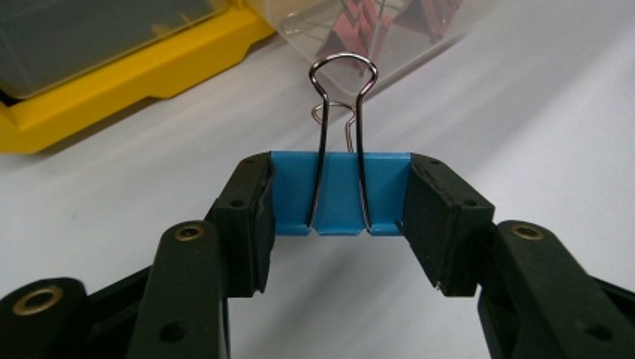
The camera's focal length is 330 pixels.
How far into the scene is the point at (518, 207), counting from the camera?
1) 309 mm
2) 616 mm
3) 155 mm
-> 3
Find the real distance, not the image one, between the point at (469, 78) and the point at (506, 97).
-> 24 mm.
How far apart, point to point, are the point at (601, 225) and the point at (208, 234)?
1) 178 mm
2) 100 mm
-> 1
